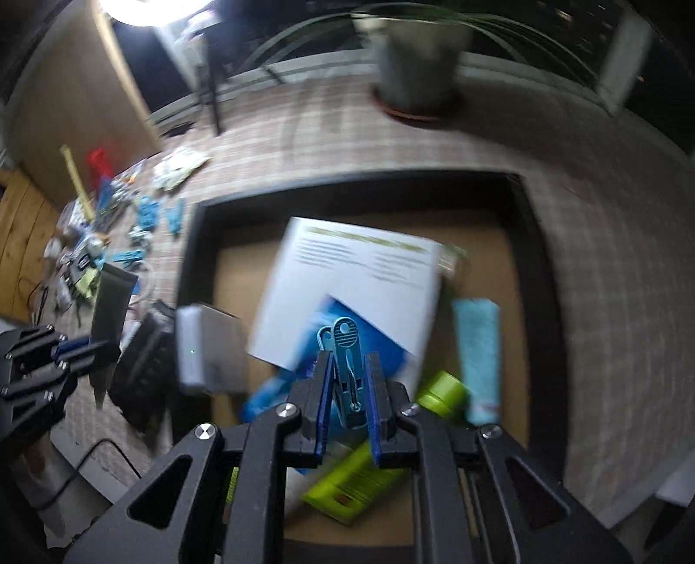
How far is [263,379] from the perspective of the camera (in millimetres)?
217

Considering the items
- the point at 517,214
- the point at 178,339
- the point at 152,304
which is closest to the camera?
the point at 178,339

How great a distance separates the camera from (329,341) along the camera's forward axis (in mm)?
129

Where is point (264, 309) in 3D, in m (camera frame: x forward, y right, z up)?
(0.192, -0.062, -0.016)

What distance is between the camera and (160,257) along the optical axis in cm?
27.8

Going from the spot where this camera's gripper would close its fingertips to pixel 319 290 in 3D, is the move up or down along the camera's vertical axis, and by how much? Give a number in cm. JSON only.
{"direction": "up", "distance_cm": 3.5}

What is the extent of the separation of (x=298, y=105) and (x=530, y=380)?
441 mm

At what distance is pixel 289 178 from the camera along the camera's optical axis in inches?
11.01

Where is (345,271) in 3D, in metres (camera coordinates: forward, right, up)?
(0.190, -0.002, 0.011)

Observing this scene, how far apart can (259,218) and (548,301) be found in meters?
0.269

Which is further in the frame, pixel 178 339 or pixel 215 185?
pixel 215 185

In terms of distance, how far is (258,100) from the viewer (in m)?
0.351

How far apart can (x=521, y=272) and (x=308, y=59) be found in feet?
1.528

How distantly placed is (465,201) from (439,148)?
90 millimetres

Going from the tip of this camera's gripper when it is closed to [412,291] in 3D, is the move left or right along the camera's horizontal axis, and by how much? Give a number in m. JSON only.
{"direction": "right", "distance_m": 0.043}

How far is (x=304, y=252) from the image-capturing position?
0.200 metres

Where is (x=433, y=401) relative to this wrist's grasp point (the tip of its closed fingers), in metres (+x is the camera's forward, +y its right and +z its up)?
(0.034, 0.057, -0.040)

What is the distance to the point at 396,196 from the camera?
0.225 meters

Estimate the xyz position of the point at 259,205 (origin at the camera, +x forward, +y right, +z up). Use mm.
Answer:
(237, -83, 78)

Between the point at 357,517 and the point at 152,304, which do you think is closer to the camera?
the point at 357,517

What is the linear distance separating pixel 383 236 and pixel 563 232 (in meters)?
0.209

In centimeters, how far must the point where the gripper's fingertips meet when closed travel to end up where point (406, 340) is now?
5.5

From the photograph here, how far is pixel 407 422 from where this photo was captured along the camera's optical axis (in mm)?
76

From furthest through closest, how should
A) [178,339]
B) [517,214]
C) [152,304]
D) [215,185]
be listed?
[215,185], [152,304], [517,214], [178,339]

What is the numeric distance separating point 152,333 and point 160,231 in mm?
148

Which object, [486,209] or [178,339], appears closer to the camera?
[178,339]

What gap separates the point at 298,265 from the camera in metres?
0.198
